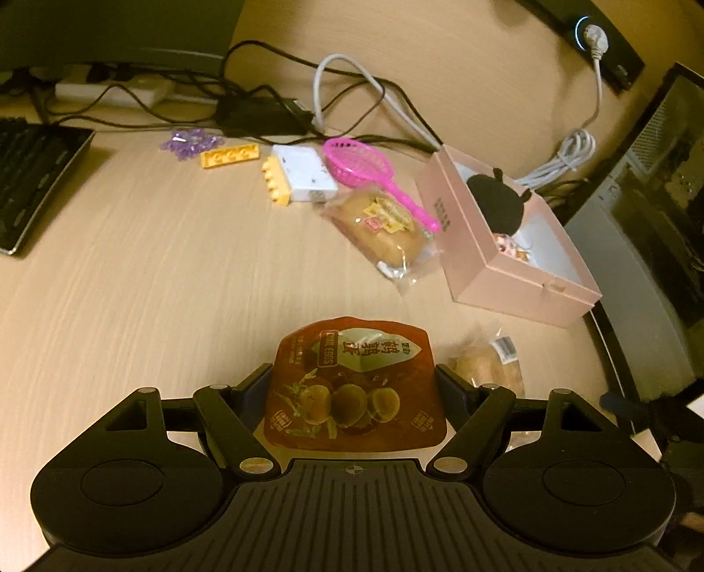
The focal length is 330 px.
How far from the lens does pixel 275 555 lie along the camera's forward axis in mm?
36

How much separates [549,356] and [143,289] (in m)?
0.384

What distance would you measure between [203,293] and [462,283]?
0.218 m

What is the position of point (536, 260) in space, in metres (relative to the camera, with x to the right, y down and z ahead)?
(0.266, -0.035, 0.428)

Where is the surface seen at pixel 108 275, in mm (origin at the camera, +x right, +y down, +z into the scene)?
(-169, -6, 177)

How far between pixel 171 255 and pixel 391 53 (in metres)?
0.360

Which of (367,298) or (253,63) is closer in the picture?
(367,298)

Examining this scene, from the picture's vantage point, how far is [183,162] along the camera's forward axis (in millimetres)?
272

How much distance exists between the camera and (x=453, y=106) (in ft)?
1.325

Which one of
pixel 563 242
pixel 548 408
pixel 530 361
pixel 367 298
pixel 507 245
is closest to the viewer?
pixel 548 408

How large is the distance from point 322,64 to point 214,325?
0.297 metres

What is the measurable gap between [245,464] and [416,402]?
0.259 ft

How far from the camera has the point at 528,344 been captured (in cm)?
30.5

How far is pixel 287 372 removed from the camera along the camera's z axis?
13.2cm

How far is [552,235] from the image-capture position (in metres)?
0.404

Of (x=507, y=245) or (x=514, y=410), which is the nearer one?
(x=514, y=410)

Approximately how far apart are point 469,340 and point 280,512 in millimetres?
252

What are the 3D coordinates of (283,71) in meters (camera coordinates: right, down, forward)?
(-0.096, -0.281, 0.358)

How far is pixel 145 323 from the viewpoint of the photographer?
0.172m

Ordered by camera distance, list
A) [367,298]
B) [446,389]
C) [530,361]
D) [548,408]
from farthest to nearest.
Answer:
[530,361], [367,298], [446,389], [548,408]

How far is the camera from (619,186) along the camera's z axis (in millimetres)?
399

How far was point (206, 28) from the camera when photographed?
19.8 cm

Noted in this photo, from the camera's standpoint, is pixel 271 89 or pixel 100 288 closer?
pixel 100 288
